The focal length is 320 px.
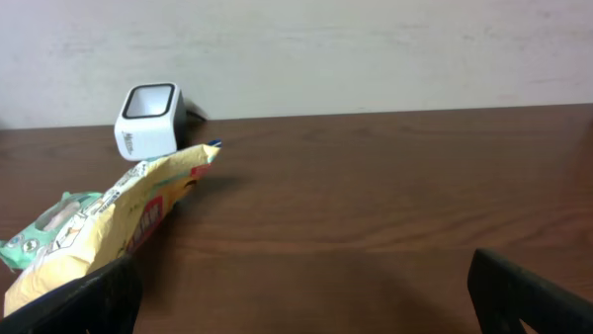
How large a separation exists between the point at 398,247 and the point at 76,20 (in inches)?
24.16

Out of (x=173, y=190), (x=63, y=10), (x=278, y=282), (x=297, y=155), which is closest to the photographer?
(x=278, y=282)

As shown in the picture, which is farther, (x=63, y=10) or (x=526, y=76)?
(x=526, y=76)

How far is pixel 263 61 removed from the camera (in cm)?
56.9

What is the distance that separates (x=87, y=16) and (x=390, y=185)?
558mm

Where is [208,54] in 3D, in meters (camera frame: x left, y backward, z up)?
(0.155, -0.564, 0.197)

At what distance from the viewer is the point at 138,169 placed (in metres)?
0.293

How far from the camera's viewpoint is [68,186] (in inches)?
17.81

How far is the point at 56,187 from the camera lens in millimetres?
452

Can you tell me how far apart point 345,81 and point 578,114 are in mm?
417

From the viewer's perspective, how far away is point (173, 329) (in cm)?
25.7

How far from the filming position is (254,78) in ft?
1.919

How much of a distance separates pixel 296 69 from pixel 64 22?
1.308 ft

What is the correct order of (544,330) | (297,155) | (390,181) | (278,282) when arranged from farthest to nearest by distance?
(297,155) → (390,181) → (278,282) → (544,330)

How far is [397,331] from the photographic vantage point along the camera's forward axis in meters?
0.244

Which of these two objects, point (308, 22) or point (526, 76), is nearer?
point (308, 22)

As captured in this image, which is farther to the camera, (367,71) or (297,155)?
(367,71)

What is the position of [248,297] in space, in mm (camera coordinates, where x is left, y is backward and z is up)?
(42, -279, -114)

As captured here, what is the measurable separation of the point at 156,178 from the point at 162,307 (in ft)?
0.383

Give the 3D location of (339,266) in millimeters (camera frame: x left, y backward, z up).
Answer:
(-41, -303, -94)

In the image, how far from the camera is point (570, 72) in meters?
0.572

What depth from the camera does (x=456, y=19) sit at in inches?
20.85

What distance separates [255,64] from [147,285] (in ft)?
1.333
